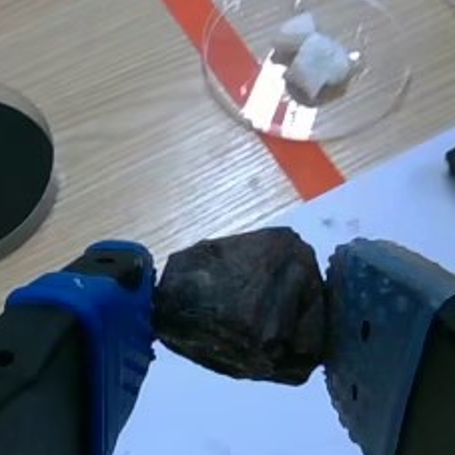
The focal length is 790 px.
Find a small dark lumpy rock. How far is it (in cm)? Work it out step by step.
Pixel: (245, 303)
Edge pixels: (155, 306), (325, 306)
Apparent span = 325 - 155 = 170 px
Actual span ≈ 3.0 cm
Depth = focal length · actual span / apparent span = 790 · 3.0 / 170 = 13.9 cm
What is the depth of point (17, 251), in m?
0.318
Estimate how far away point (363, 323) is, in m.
0.129
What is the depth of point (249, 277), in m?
0.135
